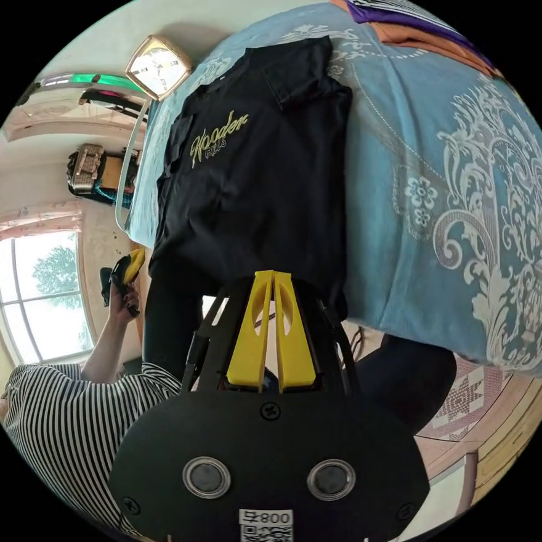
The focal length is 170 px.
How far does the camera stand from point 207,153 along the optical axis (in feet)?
1.317

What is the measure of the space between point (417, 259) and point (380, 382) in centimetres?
18.4

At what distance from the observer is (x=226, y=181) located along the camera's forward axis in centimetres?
35.3

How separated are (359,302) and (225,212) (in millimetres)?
297

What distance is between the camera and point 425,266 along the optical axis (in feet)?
0.537

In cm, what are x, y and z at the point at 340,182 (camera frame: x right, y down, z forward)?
(10.0, -12.9, 21.9)

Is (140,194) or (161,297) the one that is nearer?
(161,297)

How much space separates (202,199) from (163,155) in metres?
0.532

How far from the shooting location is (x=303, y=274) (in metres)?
0.244

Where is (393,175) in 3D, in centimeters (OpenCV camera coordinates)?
(16.6, -13.2, 17.9)

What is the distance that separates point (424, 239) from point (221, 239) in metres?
0.338

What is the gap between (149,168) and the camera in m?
0.726

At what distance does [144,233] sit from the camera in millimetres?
730

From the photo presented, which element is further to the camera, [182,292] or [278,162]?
[182,292]

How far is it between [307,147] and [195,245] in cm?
33.7

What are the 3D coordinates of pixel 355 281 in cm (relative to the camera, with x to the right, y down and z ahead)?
(11.6, 1.3, 21.9)

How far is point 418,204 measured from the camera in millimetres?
164

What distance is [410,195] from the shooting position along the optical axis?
0.557 feet

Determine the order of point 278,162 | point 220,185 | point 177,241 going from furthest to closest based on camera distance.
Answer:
point 177,241 → point 220,185 → point 278,162

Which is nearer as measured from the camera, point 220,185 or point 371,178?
point 371,178

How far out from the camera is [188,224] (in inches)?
15.58

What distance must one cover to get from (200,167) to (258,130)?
21.6 centimetres

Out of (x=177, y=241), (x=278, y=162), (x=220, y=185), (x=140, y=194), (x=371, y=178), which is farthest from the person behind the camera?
(x=140, y=194)
